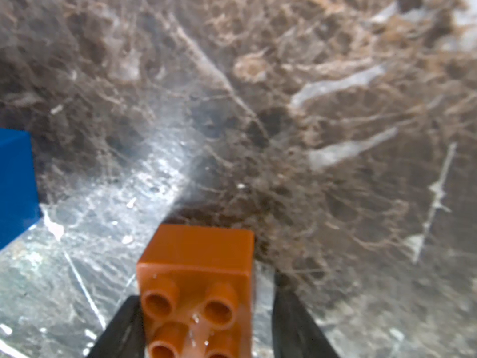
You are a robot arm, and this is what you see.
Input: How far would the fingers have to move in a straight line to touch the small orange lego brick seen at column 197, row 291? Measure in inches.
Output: 0.8
